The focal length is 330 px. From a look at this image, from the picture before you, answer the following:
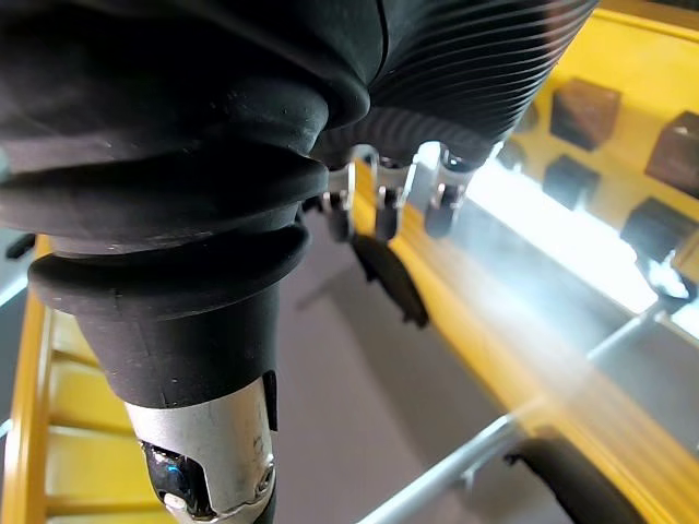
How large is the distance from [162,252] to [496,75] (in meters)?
0.091

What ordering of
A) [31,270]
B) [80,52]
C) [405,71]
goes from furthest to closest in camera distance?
[405,71], [31,270], [80,52]

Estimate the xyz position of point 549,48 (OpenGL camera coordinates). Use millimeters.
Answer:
(52, 56, -81)

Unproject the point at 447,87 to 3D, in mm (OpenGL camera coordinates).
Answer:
(29, 51, -90)

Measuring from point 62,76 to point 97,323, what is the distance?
0.137 feet

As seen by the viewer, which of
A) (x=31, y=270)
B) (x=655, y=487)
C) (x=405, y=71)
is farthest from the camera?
(x=655, y=487)

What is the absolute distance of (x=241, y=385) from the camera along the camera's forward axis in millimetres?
78

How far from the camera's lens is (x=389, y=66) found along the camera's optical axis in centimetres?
7.8

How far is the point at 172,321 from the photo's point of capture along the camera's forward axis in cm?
6.2

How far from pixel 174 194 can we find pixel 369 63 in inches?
1.85

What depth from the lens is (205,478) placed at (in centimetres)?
8.5

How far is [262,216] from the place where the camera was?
0.061m

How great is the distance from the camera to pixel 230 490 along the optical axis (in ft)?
0.294

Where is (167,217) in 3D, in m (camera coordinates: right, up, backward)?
(-0.025, 0.008, -0.048)

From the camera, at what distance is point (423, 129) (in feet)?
0.350

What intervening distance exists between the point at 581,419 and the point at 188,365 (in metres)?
0.401

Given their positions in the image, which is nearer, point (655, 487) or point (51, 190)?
point (51, 190)

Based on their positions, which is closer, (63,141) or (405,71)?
(63,141)

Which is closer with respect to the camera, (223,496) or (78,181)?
(78,181)

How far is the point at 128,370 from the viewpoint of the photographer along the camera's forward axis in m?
0.069

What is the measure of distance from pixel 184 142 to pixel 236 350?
0.044m

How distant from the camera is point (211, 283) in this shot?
5.7cm
